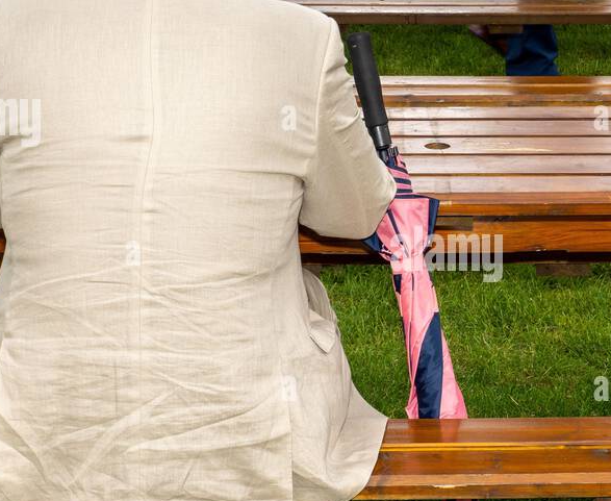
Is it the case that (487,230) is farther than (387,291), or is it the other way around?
(387,291)

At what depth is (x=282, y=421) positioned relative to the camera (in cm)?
274

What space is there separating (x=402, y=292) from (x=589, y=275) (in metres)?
1.93

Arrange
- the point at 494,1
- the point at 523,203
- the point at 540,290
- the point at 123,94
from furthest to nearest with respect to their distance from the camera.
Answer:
1. the point at 494,1
2. the point at 540,290
3. the point at 523,203
4. the point at 123,94

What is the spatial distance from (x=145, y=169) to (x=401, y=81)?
2.38 meters

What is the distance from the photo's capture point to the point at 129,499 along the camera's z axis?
2736 mm

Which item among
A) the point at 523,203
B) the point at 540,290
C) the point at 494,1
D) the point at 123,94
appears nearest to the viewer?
the point at 123,94

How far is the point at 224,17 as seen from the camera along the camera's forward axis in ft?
8.50

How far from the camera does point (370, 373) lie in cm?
437

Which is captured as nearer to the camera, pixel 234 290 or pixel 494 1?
pixel 234 290

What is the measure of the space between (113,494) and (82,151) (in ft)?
2.09

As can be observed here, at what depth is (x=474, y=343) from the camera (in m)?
4.55

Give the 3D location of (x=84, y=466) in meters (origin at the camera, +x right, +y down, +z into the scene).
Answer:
(-0.40, 0.40, 2.74)

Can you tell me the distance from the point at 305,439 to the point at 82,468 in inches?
16.2

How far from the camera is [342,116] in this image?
2.69 m

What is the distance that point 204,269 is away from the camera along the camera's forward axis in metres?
2.61

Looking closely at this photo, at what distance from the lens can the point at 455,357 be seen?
446 centimetres

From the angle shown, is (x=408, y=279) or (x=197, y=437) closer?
(x=197, y=437)

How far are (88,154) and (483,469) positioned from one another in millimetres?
988

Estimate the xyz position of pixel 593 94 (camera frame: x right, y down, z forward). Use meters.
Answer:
(0.95, -0.51, 4.79)

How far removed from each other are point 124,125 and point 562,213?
1067 millimetres

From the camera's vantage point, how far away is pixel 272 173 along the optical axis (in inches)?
104

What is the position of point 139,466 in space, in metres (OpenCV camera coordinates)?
(-0.30, 0.39, 2.71)
